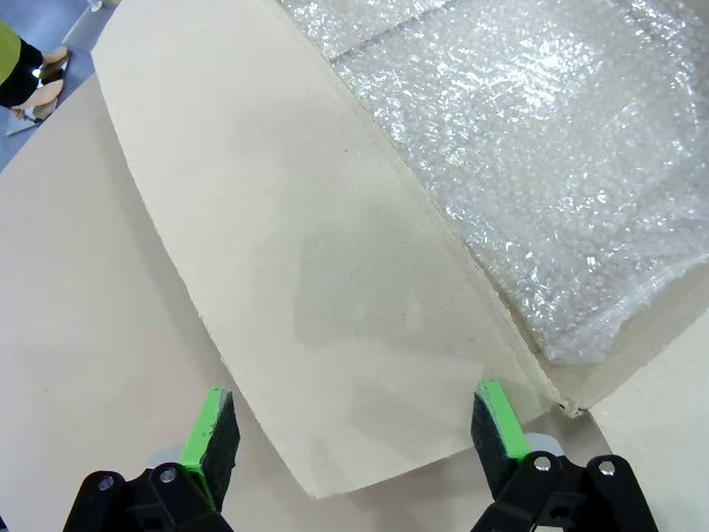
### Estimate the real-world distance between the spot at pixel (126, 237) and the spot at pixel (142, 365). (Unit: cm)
approx. 8.3 cm

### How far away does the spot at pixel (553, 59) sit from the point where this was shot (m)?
approx. 0.233 m

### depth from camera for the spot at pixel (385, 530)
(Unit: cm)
approx. 20.0 cm

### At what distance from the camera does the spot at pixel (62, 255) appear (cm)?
approx. 25.6 cm

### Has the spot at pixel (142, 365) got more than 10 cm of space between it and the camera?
yes

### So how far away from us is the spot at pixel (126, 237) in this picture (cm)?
approx. 24.9 cm

